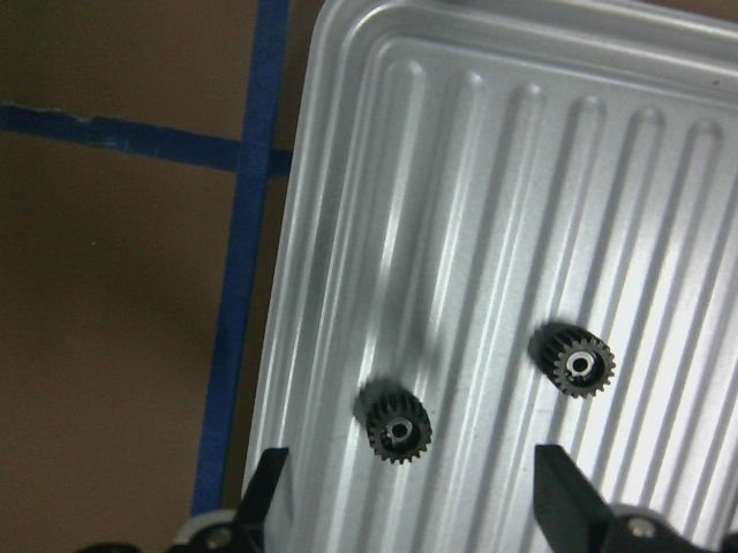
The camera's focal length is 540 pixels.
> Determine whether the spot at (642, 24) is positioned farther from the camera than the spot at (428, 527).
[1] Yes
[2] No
2
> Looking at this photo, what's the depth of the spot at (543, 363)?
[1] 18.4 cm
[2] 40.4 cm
1
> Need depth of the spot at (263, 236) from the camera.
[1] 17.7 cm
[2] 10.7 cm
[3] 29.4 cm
1
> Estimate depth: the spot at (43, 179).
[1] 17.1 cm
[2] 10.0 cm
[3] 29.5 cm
1
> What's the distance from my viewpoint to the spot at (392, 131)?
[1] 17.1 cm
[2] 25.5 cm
1
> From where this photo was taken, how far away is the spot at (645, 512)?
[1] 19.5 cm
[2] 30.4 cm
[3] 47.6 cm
1
